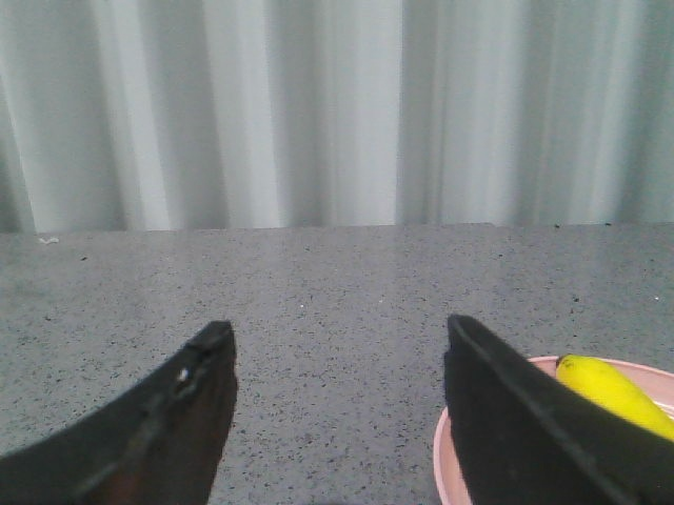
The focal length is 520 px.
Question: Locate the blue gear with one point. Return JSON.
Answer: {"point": null}

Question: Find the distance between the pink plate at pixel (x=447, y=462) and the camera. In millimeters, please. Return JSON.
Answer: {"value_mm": 282}

